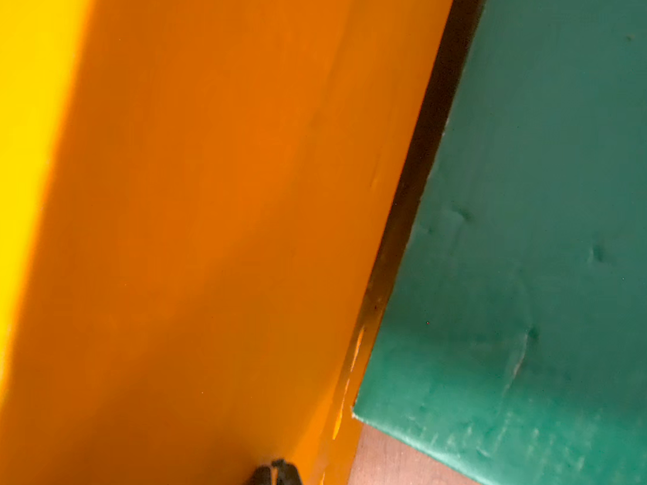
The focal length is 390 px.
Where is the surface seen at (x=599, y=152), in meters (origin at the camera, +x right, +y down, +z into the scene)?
(0.079, -0.024, 0.124)

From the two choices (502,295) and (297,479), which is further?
(502,295)

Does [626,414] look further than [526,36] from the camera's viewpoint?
No

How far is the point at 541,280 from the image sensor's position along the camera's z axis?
0.124m

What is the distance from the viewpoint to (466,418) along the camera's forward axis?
12.6cm

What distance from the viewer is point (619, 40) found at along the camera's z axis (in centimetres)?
12.7

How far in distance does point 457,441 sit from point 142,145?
0.125 m

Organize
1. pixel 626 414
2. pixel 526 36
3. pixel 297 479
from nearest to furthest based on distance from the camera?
1. pixel 297 479
2. pixel 626 414
3. pixel 526 36

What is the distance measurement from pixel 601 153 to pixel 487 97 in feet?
0.118

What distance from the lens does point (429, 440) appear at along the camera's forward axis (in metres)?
0.129

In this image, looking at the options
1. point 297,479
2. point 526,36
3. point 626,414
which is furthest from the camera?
point 526,36

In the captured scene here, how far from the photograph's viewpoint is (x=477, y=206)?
133 mm

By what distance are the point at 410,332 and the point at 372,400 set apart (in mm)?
26

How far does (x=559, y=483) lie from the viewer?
117 millimetres

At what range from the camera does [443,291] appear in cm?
13.3

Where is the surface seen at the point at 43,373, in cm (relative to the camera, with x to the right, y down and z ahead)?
(-3.0, 1.3, 3.8)

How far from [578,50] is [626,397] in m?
0.094

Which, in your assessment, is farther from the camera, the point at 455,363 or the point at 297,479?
the point at 455,363

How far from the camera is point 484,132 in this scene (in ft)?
0.444

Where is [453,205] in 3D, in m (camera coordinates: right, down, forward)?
(0.041, -0.011, 0.135)

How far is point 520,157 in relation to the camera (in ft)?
0.431

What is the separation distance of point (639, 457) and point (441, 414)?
0.049m

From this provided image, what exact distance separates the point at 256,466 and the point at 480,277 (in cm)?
8.6
